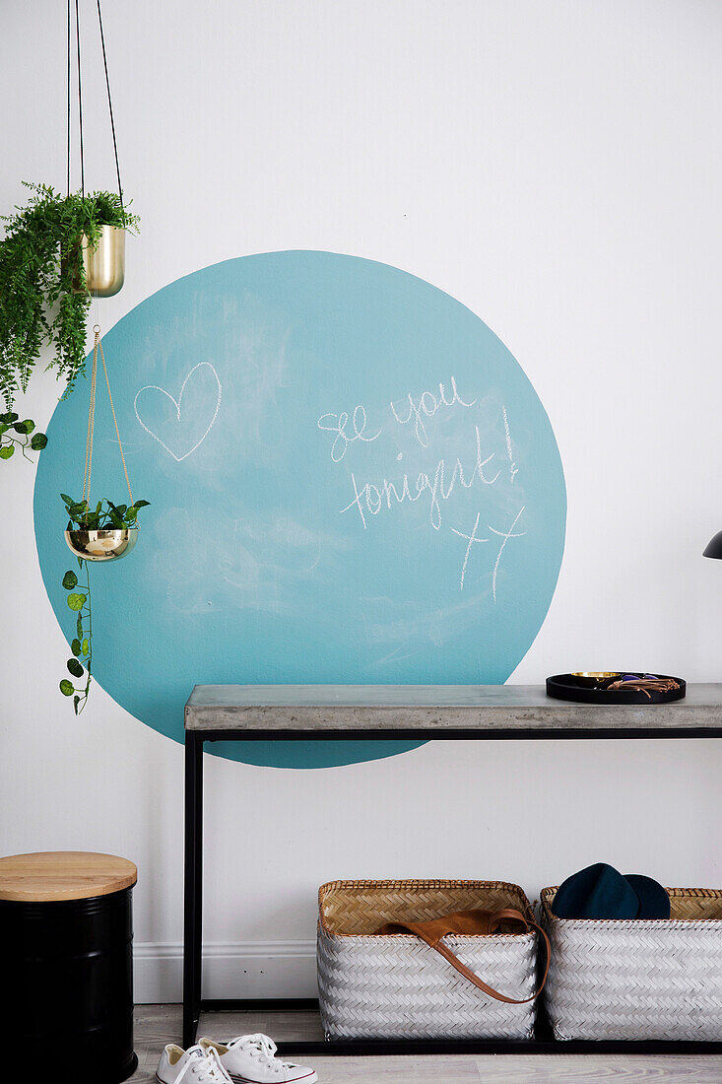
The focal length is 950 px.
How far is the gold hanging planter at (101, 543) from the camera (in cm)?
230.9
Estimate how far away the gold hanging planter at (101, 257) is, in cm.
235.0
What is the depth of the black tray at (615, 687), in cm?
224.6
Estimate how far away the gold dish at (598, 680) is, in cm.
239.3
